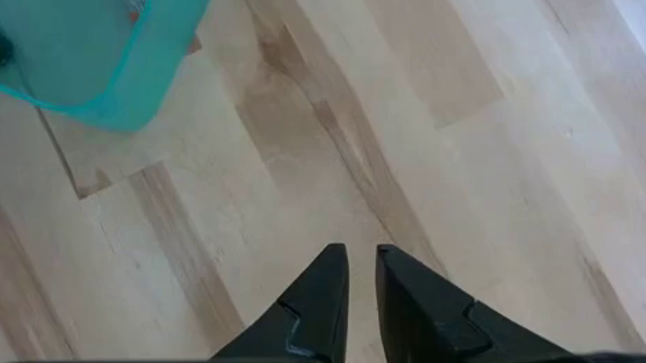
From where the picture was taken, the point at (544, 349) is about six centimetres away.
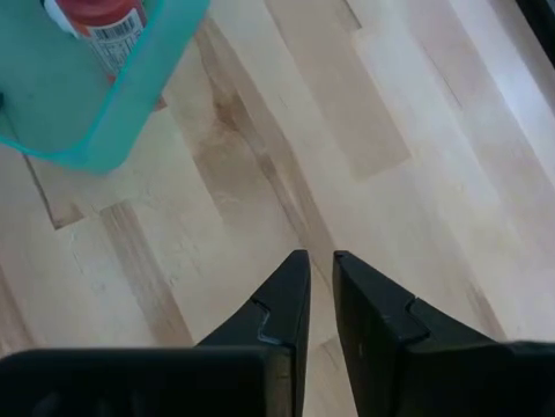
From where the picture was taken, the point at (385, 394) is about seven centimetres away.
